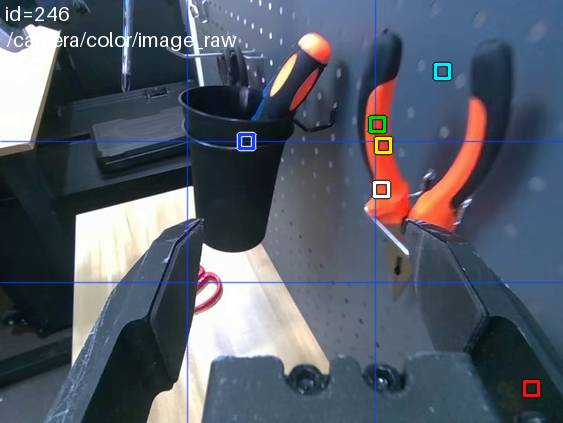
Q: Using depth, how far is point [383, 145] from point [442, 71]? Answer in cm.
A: 4.7
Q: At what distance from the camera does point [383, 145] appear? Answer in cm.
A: 15.8
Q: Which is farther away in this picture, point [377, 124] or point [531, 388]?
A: point [377, 124]
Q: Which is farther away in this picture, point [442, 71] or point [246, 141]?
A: point [246, 141]
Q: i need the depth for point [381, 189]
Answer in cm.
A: 17.1
